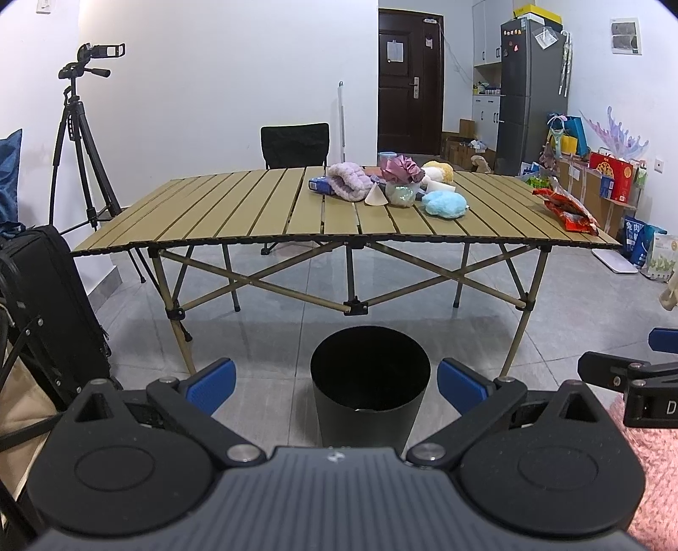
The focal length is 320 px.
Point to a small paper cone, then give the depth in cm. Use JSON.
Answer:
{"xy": [376, 196], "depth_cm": 58.9}

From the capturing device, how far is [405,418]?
1.654 ft

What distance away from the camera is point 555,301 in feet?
3.757

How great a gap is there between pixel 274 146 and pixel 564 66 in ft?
9.347

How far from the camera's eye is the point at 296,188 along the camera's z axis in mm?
724

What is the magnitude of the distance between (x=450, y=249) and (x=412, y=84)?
10.811 feet

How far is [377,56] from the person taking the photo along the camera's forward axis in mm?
1656

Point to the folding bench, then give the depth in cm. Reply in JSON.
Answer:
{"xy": [237, 212], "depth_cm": 58.7}

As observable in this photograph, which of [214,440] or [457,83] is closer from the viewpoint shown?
[214,440]

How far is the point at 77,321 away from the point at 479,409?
35.45 inches

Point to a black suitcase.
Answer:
(47,314)

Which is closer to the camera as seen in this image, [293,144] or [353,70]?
[293,144]

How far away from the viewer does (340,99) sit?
5.959 feet

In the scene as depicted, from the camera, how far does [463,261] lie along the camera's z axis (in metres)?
1.035

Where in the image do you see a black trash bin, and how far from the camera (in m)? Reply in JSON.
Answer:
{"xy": [368, 384], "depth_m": 0.706}

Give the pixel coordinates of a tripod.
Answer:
(83, 140)

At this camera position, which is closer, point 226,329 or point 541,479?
point 541,479

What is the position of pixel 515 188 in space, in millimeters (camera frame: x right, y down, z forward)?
(517, -278, 789)

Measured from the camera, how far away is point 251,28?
1528 millimetres

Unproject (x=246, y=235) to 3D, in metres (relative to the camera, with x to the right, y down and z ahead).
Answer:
(-0.146, -0.079, 0.491)

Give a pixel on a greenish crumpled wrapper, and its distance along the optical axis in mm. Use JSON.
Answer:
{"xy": [401, 194], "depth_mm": 570}

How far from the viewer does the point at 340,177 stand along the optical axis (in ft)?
2.009

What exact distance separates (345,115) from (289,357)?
5.369ft
